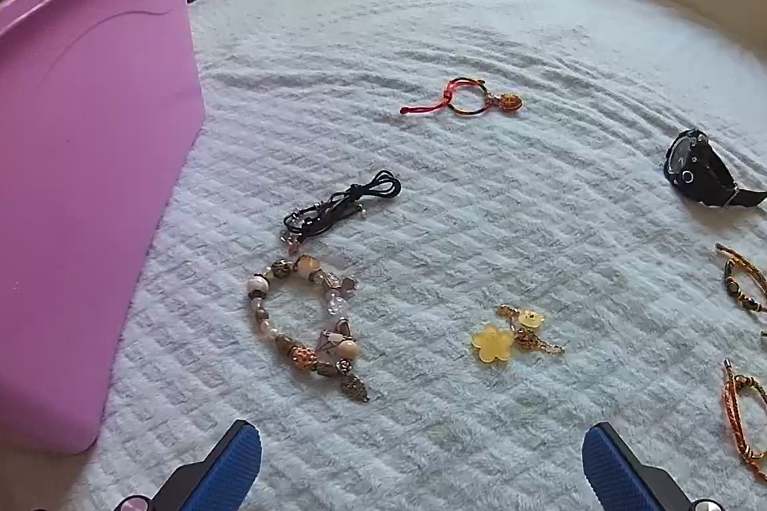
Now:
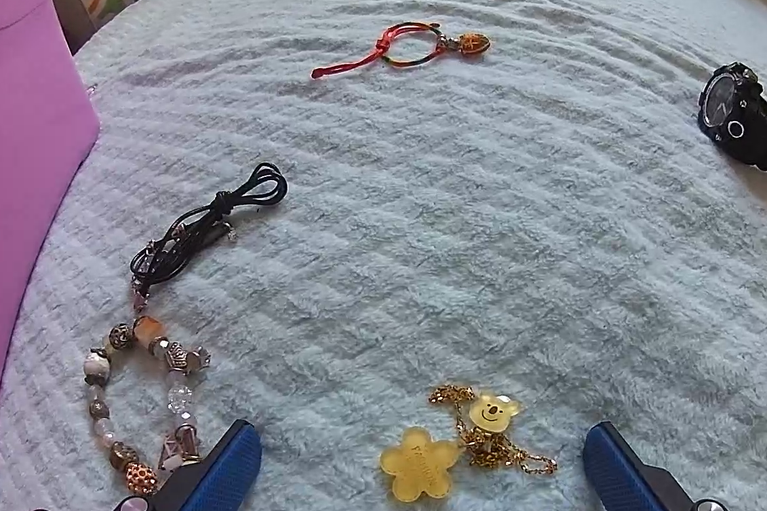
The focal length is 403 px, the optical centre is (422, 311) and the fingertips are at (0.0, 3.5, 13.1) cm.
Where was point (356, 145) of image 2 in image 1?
[440, 167]
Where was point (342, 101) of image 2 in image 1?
[425, 134]
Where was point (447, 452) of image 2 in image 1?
[507, 337]
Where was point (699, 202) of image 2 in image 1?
[653, 223]
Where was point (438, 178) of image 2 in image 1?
[494, 195]
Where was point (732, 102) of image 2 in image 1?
[687, 157]
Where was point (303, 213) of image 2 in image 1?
[411, 206]
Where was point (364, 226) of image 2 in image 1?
[453, 218]
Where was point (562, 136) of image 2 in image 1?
[568, 176]
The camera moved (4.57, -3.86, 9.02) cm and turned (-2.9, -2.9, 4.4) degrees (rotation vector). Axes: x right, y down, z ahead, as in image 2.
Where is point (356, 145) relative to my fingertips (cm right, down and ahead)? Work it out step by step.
Same point in image 1: (440, 167)
Lens distortion: small
Without the rotation = (440, 167) rotated by (2.9, 2.9, -4.4) degrees = (449, 141)
Disparity in x = 449 - 356 = 93 px
Pixels from centre = 449 - 422 = 27 px
Depth = (focal length * move right - pixels from centre * move ahead) / disparity = (403 * 4.57 - 27 * 9.02) / 93 = (1841.71 - 243.54) / 93 = 1598.17 / 93 = 17.2 cm
Right of the camera ~ -3.1 cm
Down from the camera ~ -7.7 cm
From the fingertips = (right, down, depth) - fingertips = (-3.1, -7.7, 17.2) - (0.0, 3.5, 13.1) = (-3.1, -11.2, 4.1) cm
Is that point where the fingertips would close? no
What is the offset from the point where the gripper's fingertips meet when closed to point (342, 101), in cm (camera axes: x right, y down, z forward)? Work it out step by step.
Same point in image 1: (425, 134)
Lens distortion: too large to triangulate
Depth by eye ~ 18.3 cm
Right of the camera ~ -4.1 cm
Down from the camera ~ -10.8 cm
From the fingertips = (right, down, depth) - fingertips = (-4.1, -10.8, 18.3) - (0.0, 3.5, 13.1) = (-4.1, -14.3, 5.2) cm
Is that point where the fingertips would close? no
